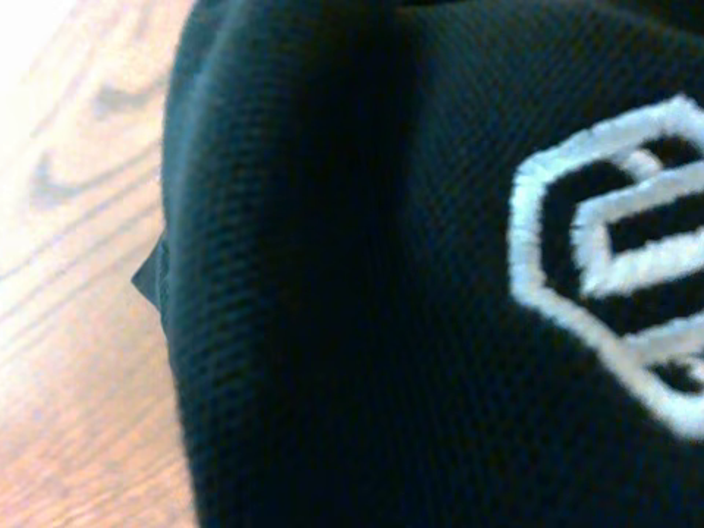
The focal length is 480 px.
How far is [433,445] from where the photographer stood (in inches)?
2.41

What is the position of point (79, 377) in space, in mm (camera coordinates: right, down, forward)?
(-154, 65, 269)

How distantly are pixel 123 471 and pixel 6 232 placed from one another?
6.85 inches

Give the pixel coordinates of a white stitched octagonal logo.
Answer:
(665,264)

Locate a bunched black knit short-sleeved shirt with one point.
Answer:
[373,294]

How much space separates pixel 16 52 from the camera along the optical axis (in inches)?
11.48

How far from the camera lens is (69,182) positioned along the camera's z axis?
272 mm

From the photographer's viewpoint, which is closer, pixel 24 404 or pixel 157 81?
pixel 157 81

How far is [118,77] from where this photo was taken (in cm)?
25.1

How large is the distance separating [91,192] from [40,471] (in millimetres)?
175

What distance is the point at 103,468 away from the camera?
26.0 cm

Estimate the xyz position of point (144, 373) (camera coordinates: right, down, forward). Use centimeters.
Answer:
(-10.6, 5.6, 24.3)

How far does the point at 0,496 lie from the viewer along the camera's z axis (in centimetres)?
31.2

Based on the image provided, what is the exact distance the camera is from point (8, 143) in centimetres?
30.3

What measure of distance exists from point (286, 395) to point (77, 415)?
0.876 ft

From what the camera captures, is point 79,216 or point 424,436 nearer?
point 424,436

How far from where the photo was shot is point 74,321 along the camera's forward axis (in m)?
0.272

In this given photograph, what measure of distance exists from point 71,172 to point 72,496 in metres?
0.187
